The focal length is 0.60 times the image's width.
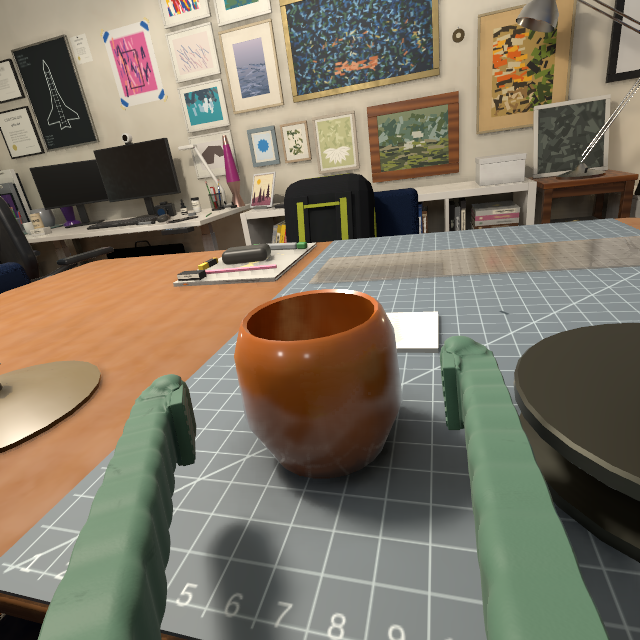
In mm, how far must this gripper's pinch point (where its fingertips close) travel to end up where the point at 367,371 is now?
31

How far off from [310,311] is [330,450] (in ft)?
0.368

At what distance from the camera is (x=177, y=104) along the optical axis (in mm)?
2526

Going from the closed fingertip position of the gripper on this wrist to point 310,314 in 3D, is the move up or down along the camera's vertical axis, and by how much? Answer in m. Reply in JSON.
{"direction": "up", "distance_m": 0.044}

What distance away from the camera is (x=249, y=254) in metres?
0.832

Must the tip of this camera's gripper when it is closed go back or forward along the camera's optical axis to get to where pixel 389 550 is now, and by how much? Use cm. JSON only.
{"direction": "back", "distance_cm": 2.7}

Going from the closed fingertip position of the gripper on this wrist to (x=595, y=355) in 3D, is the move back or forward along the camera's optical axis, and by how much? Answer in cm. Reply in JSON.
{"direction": "forward", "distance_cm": 2.7}

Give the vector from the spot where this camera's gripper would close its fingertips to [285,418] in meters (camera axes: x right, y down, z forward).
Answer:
(-0.018, 0.017, -0.004)

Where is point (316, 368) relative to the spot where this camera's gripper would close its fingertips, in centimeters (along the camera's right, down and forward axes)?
(0.0, -1.3, -1.7)

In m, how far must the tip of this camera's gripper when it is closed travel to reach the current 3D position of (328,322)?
0.088

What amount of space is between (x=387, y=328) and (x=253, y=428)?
10.5 cm

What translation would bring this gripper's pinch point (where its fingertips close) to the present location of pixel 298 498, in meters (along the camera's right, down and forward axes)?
(-0.011, 0.069, 0.012)

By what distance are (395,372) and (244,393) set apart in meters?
0.095

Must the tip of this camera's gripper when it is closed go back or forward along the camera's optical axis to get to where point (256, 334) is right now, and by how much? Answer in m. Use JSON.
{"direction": "forward", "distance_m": 0.056}

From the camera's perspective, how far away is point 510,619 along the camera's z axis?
66 millimetres

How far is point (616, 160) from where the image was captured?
6.730ft

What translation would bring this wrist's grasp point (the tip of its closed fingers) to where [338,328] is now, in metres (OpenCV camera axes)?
(0.016, -0.033, 0.079)

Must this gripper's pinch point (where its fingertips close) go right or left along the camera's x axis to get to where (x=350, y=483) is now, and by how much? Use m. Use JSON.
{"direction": "right", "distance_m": 0.021}

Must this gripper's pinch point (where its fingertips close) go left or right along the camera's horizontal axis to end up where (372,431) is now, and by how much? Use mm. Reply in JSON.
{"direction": "right", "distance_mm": 33}

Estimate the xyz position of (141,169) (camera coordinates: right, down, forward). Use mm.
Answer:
(-1131, -954, 2518)
